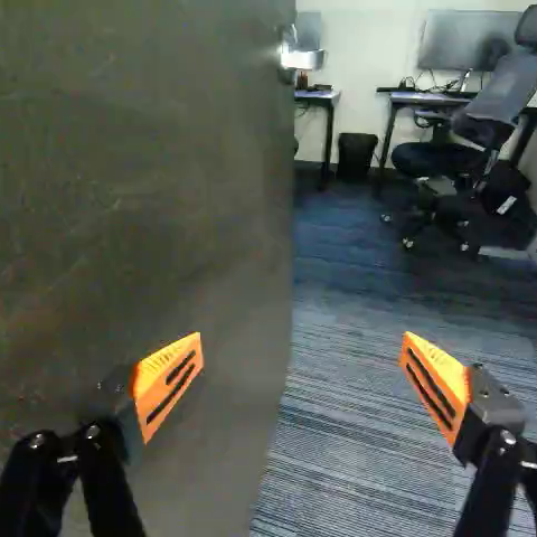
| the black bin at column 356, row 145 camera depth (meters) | 2.470 |
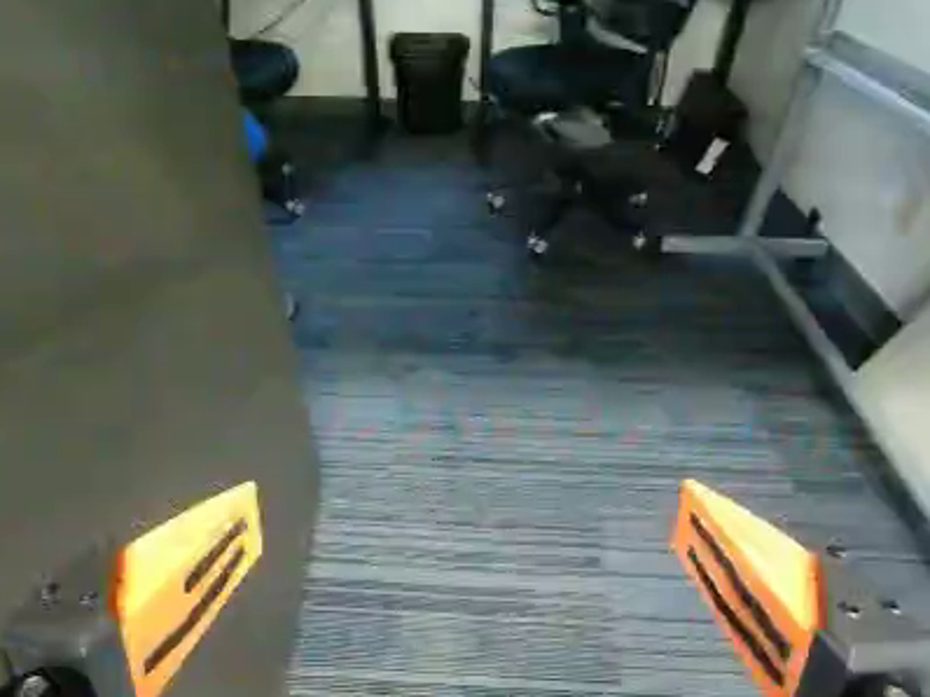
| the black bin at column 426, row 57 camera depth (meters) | 2.522 |
